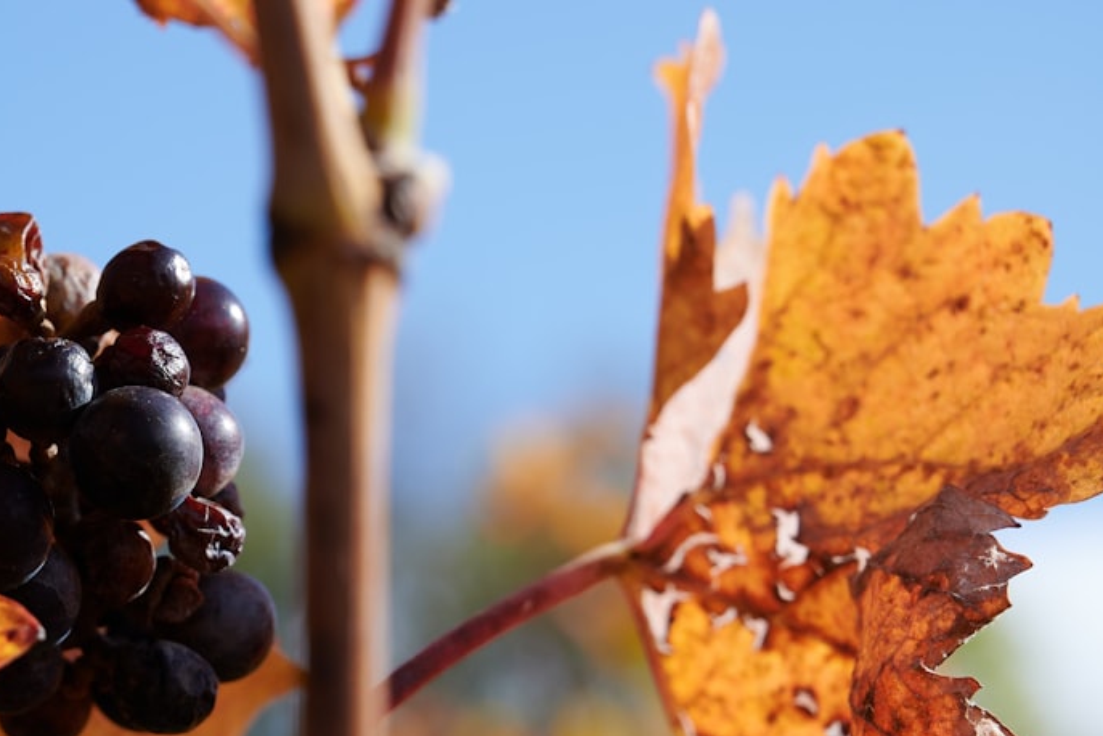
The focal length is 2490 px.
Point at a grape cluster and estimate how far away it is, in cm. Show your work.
Location: (95, 484)
Edges: (23, 214), (134, 730)
Size in pixels = √((134 - 23)² + (730 - 214)²) = 528 px
Real size ≈ 5.4 cm
Depth = focal length · real size / size in pixels = 2490 · 5.4 / 528 = 25.5 cm
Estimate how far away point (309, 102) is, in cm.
16.3
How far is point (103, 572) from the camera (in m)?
0.259
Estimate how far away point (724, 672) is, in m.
0.298
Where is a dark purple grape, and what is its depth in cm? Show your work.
Location: (135, 452)
Edges: (66, 452), (203, 452)
Size in pixels = 203 - 66 = 137 px
Real size ≈ 1.3 cm
Depth = focal length · real size / size in pixels = 2490 · 1.3 / 137 = 23.6 cm
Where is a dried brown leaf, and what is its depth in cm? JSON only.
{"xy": [797, 613], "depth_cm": 29.0}
